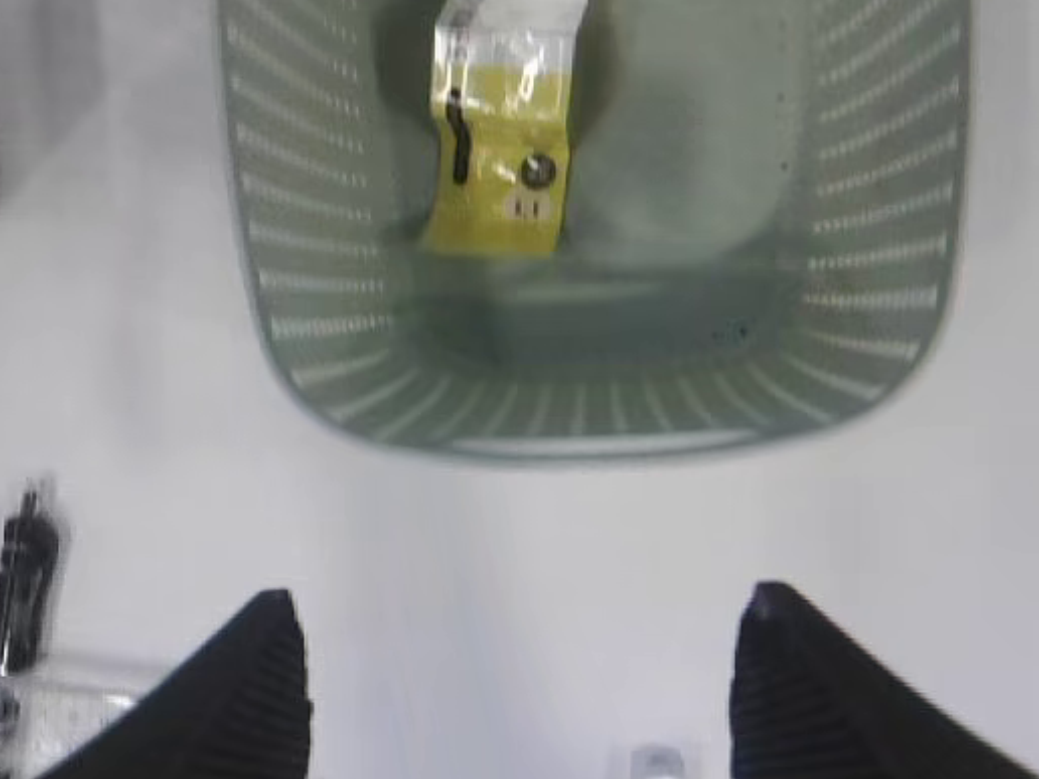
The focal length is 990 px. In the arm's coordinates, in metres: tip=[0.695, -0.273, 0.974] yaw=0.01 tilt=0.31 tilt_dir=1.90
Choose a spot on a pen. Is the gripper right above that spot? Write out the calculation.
Pen: pixel (31, 544)
Going straight down, the gripper lands at: (548, 459)
Error right in the picture ≈ -0.162 m
Error up in the picture ≈ -0.041 m
Picture right, in the arm's axes = (cos(yaw), sin(yaw)) = (cos(0.01), sin(0.01)) = (1.000, 0.010)
Picture up, in the arm's axes = (-sin(yaw), cos(yaw)) = (-0.010, 1.000)
Move = error right * picture right + error up * picture up = -0.162 * (1.000, 0.010) + (-0.041) * (-0.010, 1.000) = (-0.162, -0.043) m
New position = tip + move = (0.695, -0.273) + (-0.162, -0.043) = (0.533, -0.316) m
Distance to move = sqrt((-0.162)^2 + (-0.043)^2) = 0.168 m
Lined up (within 0.02 m)? 0.168 >= 0.02, so no
